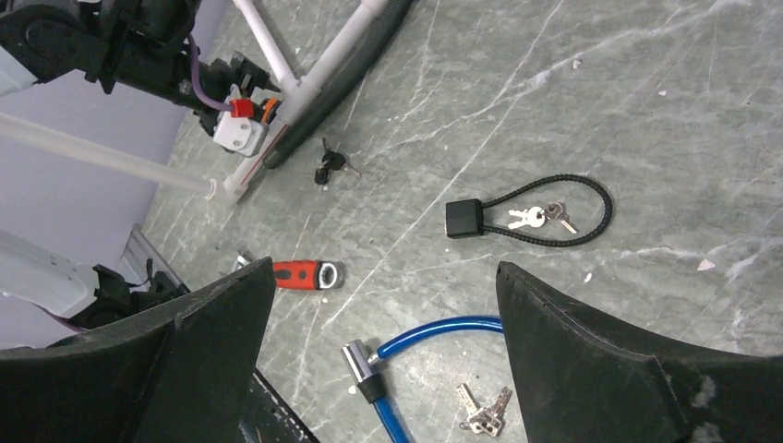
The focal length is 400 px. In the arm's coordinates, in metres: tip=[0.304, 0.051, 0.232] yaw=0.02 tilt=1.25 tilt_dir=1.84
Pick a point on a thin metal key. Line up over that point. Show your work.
Thin metal key: at (556, 209)
Where the gripper would land: (558, 307)
Error right in the picture ≈ 0.008 m
Error up in the picture ≈ 0.080 m
Picture right, in the arm's axes = (cos(yaw), sin(yaw)) = (cos(0.02), sin(0.02)) = (1.000, 0.020)
Picture up, in the arm's axes = (-sin(yaw), cos(yaw)) = (-0.020, 1.000)
Move = error right · picture right + error up · picture up = 0.008 · (1.000, 0.020) + 0.080 · (-0.020, 1.000) = (0.006, 0.080) m
Goal = tip + move = (0.304, 0.051) + (0.006, 0.080) = (0.310, 0.131) m
Distance to move = √(0.006² + 0.080²) = 0.080 m
Lined up to begin with (within 0.02 m)? 0.080 ≥ 0.02, so no
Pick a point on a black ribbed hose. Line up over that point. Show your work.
Black ribbed hose: at (381, 29)
Where the gripper would land: (558, 307)
Error right in the picture ≈ -0.166 m
Error up in the picture ≈ 0.340 m
Picture right, in the arm's axes = (cos(yaw), sin(yaw)) = (cos(0.02), sin(0.02)) = (1.000, 0.020)
Picture up, in the arm's axes = (-sin(yaw), cos(yaw)) = (-0.020, 1.000)
Move = error right · picture right + error up · picture up = -0.166 · (1.000, 0.020) + 0.340 · (-0.020, 1.000) = (-0.173, 0.337) m
Goal = tip + move = (0.304, 0.051) + (-0.173, 0.337) = (0.131, 0.388) m
Distance to move = √((-0.173)² + 0.337²) = 0.379 m
Lined up to begin with (within 0.02 m)? 0.379 ≥ 0.02, so no
